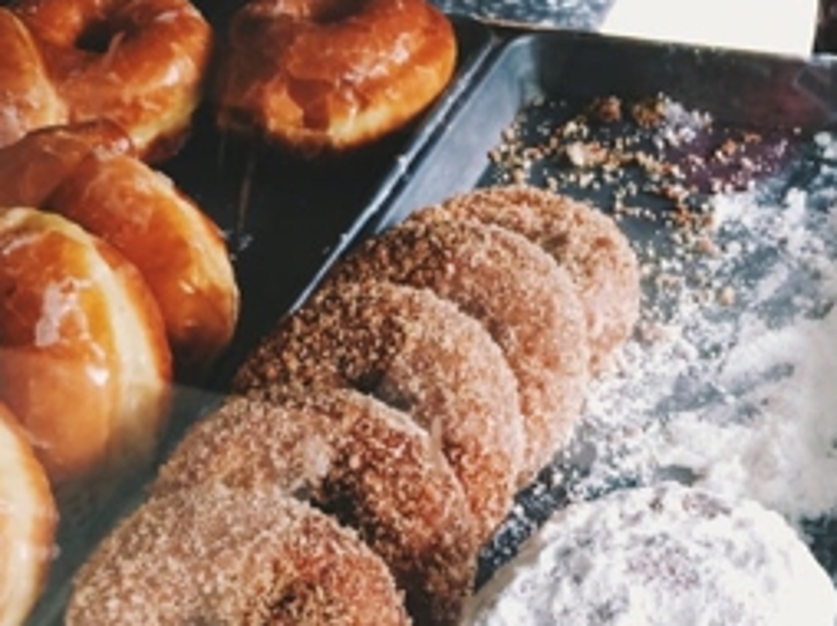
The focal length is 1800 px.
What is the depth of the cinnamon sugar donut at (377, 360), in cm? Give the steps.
Edges: (264, 339), (518, 490)
Physical size ≈ 8.0 cm
Apparent size = √((518 - 264)² + (490 - 339)²) = 295 px
Distance = focal length · physical size / apparent size = 1800 · 8.0 / 295 = 48.8 cm
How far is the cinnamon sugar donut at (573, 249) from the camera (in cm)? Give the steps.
Edges: (449, 197), (611, 361)
Physical size ≈ 7.1 cm
Apparent size = √((611 - 449)² + (361 - 197)²) = 231 px
Distance = focal length · physical size / apparent size = 1800 · 7.1 / 231 = 55.3 cm
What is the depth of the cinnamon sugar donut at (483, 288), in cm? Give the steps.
Edges: (369, 240), (562, 447)
Physical size ≈ 8.2 cm
Apparent size = √((562 - 369)² + (447 - 240)²) = 283 px
Distance = focal length · physical size / apparent size = 1800 · 8.2 / 283 = 52.2 cm
